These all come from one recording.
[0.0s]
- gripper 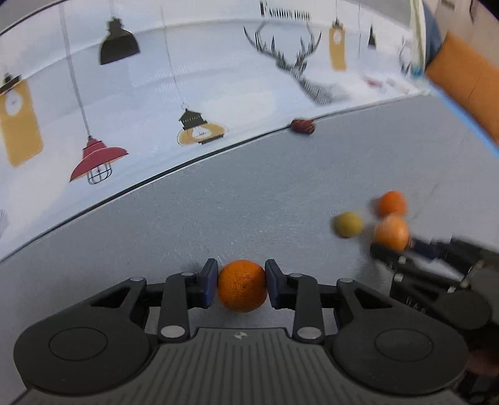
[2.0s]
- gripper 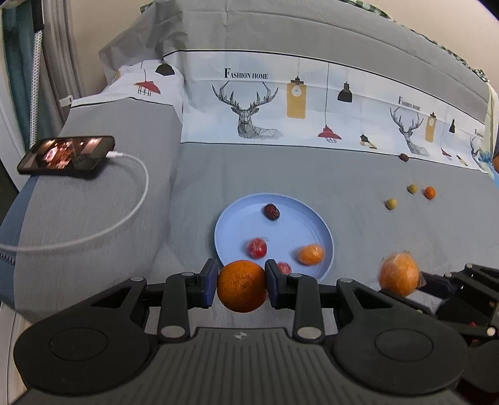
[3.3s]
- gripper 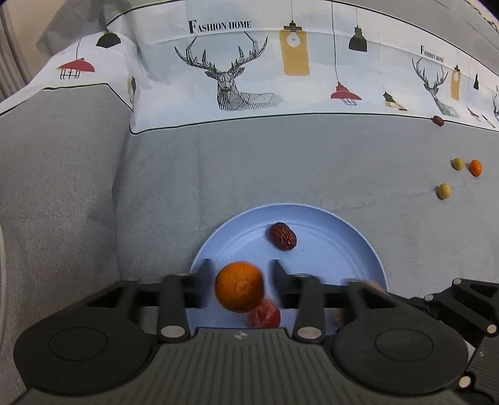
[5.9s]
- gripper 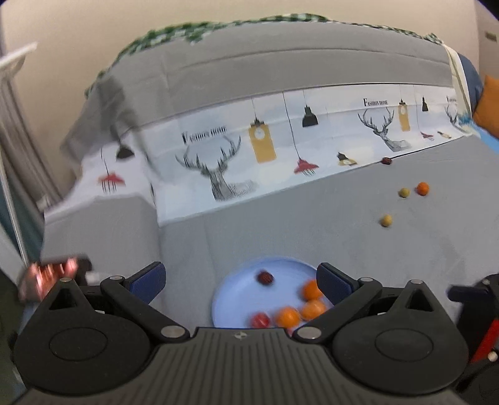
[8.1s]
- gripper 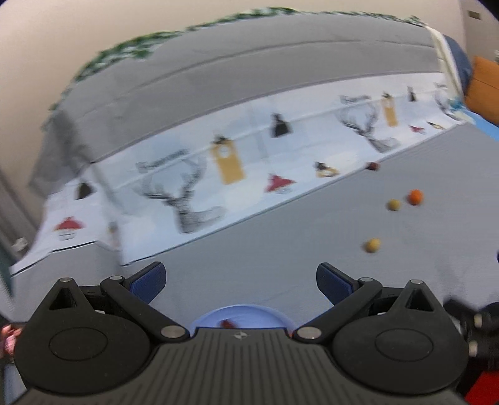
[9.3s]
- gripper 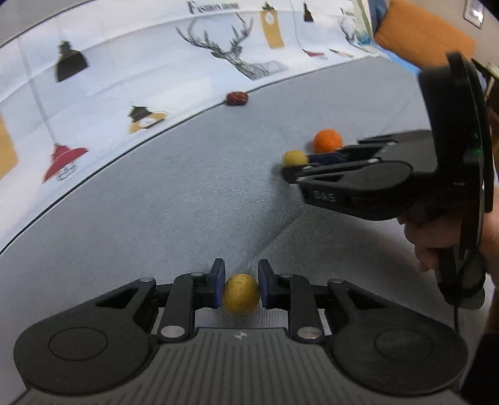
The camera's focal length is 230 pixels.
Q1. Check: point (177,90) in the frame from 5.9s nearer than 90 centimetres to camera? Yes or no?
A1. yes

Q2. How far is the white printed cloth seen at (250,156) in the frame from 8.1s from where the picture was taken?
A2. Roughly 60.6 centimetres.

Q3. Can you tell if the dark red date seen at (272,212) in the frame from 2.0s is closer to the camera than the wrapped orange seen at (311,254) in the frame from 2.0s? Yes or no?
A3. no

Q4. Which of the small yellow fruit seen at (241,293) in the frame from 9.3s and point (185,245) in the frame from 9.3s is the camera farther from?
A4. Point (185,245) in the frame from 9.3s is the farther one.

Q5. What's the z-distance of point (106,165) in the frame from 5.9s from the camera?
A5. I'd estimate 49.8 centimetres.

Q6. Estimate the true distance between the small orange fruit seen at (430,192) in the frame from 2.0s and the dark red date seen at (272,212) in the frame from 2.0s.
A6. It comes to 48.9 centimetres.

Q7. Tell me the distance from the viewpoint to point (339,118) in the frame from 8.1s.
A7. About 63.0 centimetres from the camera.

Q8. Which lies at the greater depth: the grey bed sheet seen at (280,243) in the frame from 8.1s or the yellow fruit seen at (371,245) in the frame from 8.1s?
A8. The farther one is the grey bed sheet.

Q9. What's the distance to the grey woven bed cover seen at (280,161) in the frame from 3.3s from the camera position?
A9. Roughly 32.1 centimetres from the viewpoint.

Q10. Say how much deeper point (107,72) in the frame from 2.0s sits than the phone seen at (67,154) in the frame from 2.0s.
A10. Approximately 33.1 centimetres.

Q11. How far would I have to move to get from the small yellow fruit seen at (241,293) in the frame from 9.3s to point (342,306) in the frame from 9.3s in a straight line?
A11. It's about 6.9 centimetres.

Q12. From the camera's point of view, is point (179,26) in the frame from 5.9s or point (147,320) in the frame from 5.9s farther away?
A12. Point (179,26) in the frame from 5.9s.

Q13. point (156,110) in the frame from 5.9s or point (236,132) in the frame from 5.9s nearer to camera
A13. It looks like point (156,110) in the frame from 5.9s is nearer.

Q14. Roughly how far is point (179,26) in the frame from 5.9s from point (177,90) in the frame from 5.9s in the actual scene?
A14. Straight line: 27.6 centimetres.

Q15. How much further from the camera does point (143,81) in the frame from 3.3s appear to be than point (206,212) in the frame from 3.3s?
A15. That's about 11.6 centimetres.

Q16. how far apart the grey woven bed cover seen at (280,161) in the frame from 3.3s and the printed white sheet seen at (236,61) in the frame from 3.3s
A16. I'd say 26.0 centimetres.

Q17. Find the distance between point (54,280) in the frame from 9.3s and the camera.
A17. That's 16.1 centimetres.

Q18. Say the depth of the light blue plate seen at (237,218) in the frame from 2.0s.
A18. 40.5 centimetres from the camera.

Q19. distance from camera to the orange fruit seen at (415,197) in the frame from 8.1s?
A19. Estimated at 43.4 centimetres.

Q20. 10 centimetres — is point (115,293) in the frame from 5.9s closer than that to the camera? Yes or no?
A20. yes

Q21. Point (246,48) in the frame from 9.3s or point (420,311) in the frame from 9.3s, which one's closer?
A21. Point (420,311) in the frame from 9.3s sits closer.

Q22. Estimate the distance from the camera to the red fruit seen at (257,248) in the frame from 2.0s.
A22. Around 35.0 centimetres.

